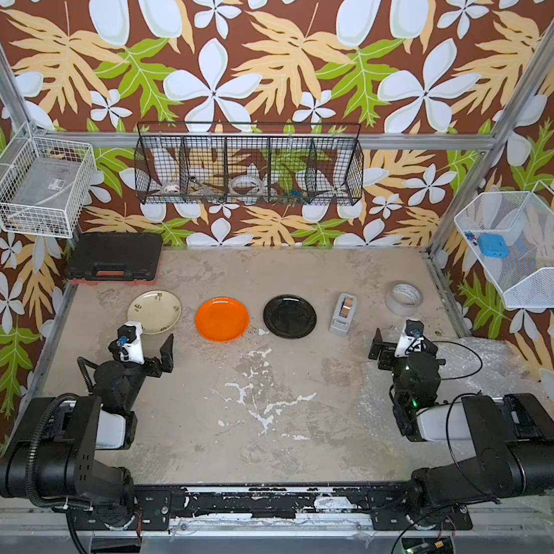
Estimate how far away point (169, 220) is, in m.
1.191
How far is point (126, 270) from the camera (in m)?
1.094
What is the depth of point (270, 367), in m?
0.962
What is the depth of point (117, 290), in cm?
111.2
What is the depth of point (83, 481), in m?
0.462
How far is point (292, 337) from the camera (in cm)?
99.4
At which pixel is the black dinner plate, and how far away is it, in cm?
(291, 310), 104.2 cm
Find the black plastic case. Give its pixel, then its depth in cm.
(129, 251), 120.2 cm
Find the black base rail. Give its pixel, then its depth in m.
(180, 508), 0.765 m
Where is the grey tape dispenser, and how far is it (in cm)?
(344, 310), 101.7 cm
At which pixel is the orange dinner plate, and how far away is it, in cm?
(216, 318), 106.5 cm
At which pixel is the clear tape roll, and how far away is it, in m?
(404, 300), 1.098 m
